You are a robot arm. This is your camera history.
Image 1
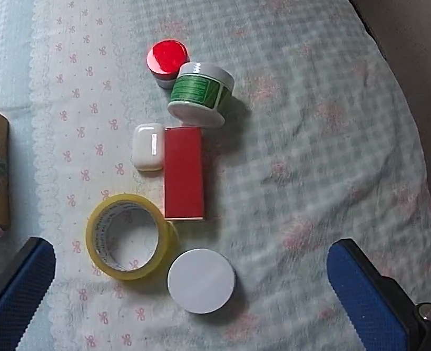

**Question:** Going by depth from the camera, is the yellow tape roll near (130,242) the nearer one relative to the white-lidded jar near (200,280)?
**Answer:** Nope.

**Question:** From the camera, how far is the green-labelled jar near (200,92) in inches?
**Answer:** The z-distance from the camera to the green-labelled jar near (200,92) is 13.4 in.

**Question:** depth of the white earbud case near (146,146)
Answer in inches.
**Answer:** Measured from the camera, the white earbud case near (146,146) is 15.0 in away.

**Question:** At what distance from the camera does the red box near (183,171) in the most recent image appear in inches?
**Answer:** The distance between the lens and the red box near (183,171) in the most recent image is 13.9 in.

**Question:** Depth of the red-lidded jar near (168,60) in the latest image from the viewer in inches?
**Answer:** The picture puts the red-lidded jar near (168,60) in the latest image at a depth of 15.1 in.

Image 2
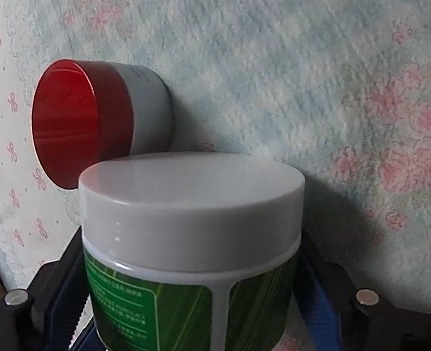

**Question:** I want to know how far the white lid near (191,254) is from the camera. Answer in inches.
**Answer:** The depth of the white lid near (191,254) is 2.7 in.

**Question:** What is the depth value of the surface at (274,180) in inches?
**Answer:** Along the camera's viewing axis, the surface at (274,180) is 3.5 in out.

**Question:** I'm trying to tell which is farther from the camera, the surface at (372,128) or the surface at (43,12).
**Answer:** Ranking the surface at (372,128) and the surface at (43,12) by depth, the farther comes out as the surface at (43,12).

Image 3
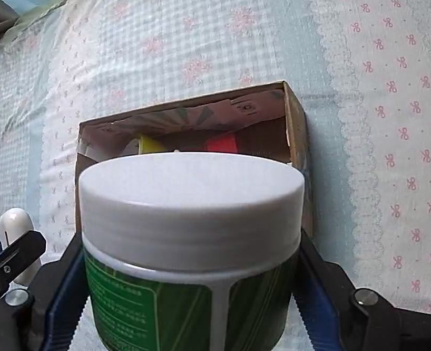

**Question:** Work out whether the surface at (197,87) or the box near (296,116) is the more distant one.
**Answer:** Between the surface at (197,87) and the box near (296,116), the greater distance from the camera belongs to the surface at (197,87).

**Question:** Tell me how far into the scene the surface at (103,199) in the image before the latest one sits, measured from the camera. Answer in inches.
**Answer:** The surface at (103,199) in the image before the latest one sits 2.9 in from the camera.

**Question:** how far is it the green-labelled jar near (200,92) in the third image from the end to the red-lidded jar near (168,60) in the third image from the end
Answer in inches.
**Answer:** The red-lidded jar near (168,60) in the third image from the end lies at a distance from the green-labelled jar near (200,92) in the third image from the end of about 3.2 in.

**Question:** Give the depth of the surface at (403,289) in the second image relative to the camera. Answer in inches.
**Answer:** The camera is separated from the surface at (403,289) in the second image by 3.8 in.

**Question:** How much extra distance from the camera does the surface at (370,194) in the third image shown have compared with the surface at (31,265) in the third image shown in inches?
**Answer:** Relative to the camera, the surface at (370,194) in the third image shown is deeper than the surface at (31,265) in the third image shown by 6.3 in.

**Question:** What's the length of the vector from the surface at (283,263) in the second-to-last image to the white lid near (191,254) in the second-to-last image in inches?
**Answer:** The vector from the surface at (283,263) in the second-to-last image to the white lid near (191,254) in the second-to-last image has a length of 1.1 in.

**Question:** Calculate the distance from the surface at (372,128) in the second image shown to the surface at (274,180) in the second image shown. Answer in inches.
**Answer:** The distance from the surface at (372,128) in the second image shown to the surface at (274,180) in the second image shown is 1.5 in.

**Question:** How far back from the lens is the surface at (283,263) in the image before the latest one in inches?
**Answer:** From where the picture was taken, the surface at (283,263) in the image before the latest one is about 3.3 in away.

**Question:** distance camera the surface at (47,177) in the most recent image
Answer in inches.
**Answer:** The distance between the camera and the surface at (47,177) in the most recent image comes out to 24.9 in.

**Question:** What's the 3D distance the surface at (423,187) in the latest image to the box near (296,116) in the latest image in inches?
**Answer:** The surface at (423,187) in the latest image and the box near (296,116) in the latest image are 7.1 in apart.

